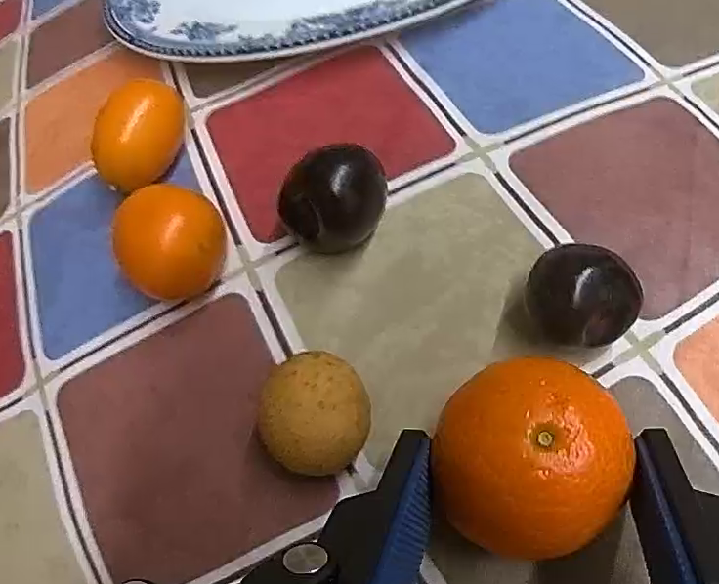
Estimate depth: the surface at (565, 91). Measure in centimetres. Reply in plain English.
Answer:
The depth of the surface at (565, 91) is 18.7 centimetres.
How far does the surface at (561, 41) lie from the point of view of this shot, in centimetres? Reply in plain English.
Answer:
The distance between the lens and the surface at (561, 41) is 20.0 centimetres.
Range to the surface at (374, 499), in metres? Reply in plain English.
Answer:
The z-distance from the camera to the surface at (374, 499) is 0.098 metres.
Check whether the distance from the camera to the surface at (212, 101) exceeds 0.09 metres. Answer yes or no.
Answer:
yes
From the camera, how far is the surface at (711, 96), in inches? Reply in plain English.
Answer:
The range from the camera to the surface at (711, 96) is 7.0 inches.
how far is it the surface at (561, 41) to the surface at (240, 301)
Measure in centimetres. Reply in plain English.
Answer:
The segment joining the surface at (561, 41) and the surface at (240, 301) has a length of 14.5 centimetres.
